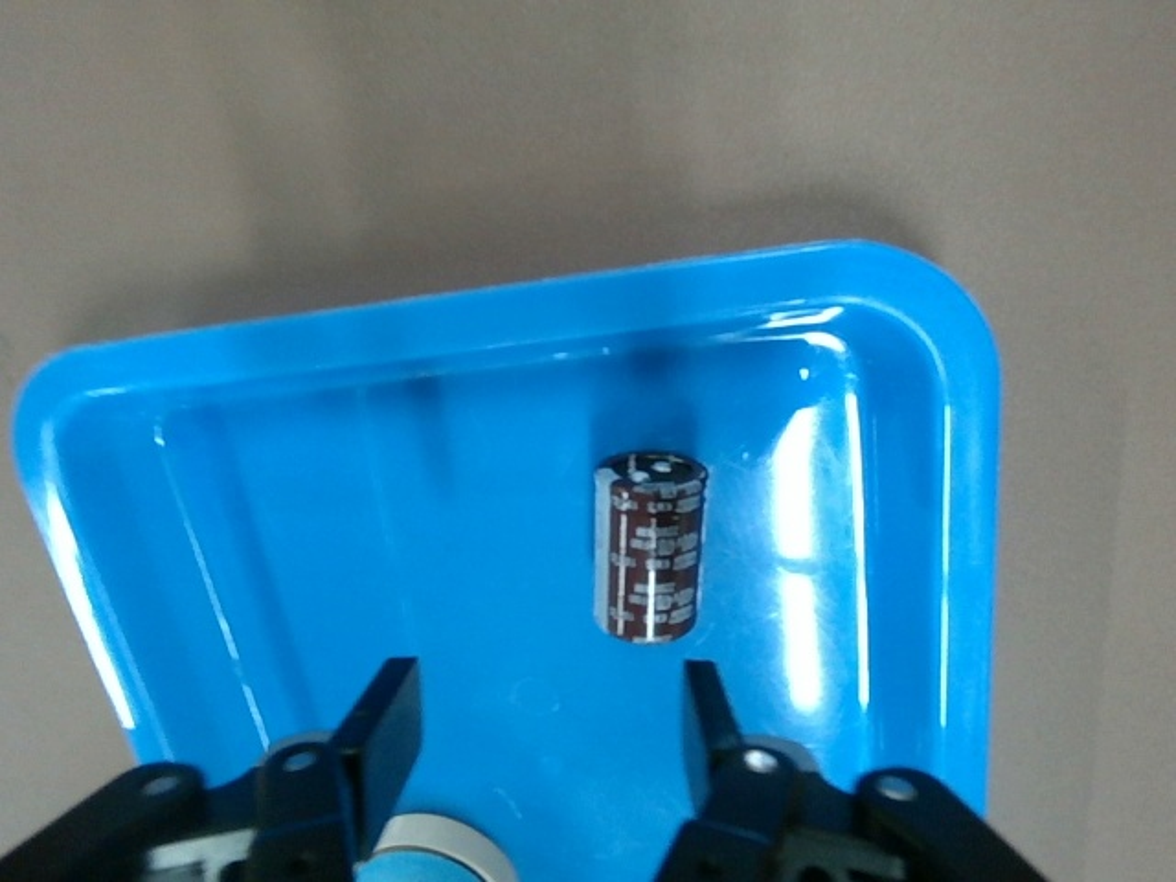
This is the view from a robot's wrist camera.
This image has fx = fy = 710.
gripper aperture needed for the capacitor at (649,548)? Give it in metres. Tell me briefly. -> The width across the capacitor at (649,548) works out to 0.028 metres.
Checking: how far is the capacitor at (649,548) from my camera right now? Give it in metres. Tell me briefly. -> The camera is separated from the capacitor at (649,548) by 0.182 metres.
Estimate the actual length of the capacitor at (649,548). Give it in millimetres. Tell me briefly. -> The object referred to as the capacitor at (649,548) is roughly 51 millimetres long.
